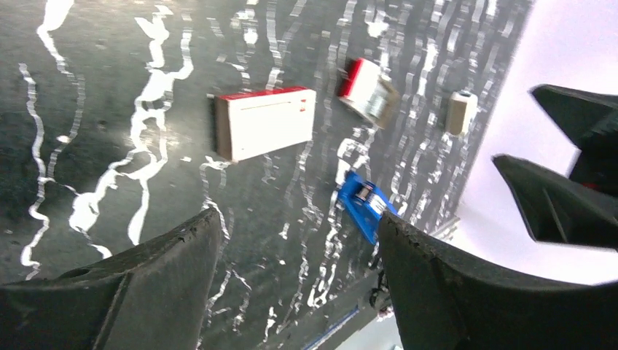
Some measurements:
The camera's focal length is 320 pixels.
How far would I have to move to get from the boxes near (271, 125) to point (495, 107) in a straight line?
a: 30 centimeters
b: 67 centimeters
b
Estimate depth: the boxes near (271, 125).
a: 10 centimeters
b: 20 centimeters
b
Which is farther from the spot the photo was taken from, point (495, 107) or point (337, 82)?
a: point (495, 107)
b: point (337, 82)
a
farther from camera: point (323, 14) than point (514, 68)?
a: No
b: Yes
a
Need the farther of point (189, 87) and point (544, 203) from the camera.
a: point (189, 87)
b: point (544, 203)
b
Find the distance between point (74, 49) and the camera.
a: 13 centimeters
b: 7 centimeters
a
